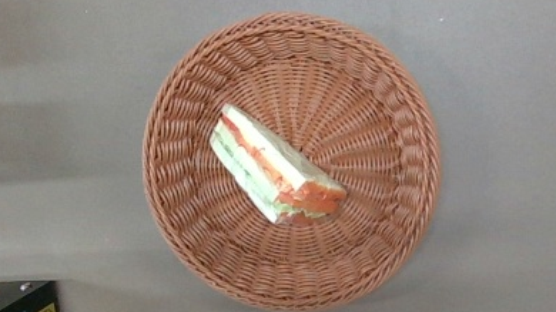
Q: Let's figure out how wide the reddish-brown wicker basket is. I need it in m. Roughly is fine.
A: 0.29 meters
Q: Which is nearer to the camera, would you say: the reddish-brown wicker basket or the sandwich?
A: the sandwich
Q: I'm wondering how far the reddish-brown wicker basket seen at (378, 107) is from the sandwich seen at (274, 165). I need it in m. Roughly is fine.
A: 0.14 meters
